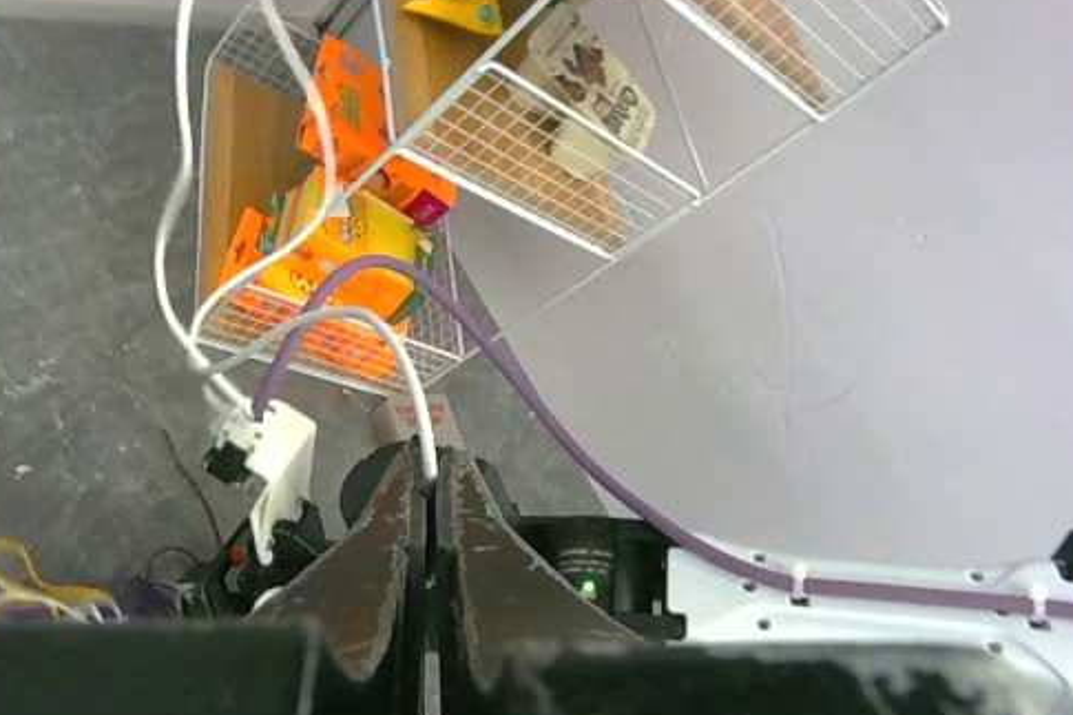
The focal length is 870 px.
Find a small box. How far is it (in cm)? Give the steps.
Pixel: (410, 187)
Opposite edges: (384, 168), (445, 211)
Span in pixels = sqrt((445 - 384)^2 + (211 - 168)^2) = 75 px
True span: about 6.6 cm
Distance from the camera = focal length * true span / span in pixels = 870 * 6.6 / 75 = 76.6 cm
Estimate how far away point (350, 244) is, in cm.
65.5
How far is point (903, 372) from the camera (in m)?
0.708
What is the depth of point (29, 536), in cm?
50.6
